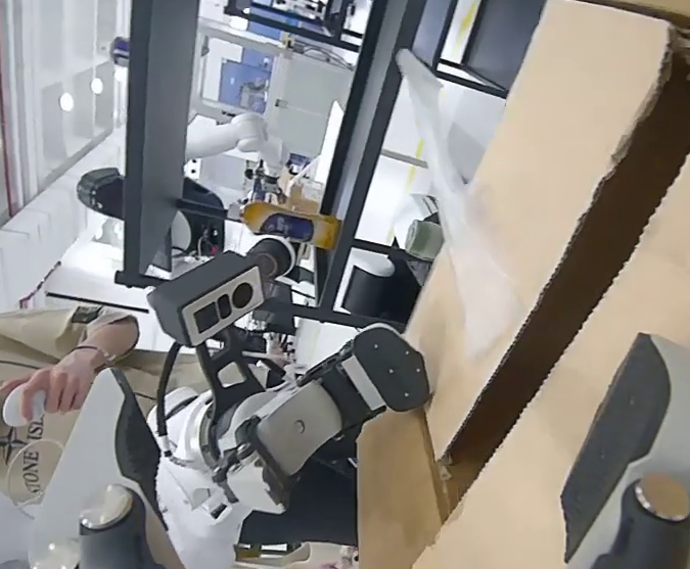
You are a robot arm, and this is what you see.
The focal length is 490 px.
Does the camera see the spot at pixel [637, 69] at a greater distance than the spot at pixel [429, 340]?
No.

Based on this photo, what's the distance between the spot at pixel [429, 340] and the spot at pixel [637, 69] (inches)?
7.5in.

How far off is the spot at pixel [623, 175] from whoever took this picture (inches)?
6.8in.

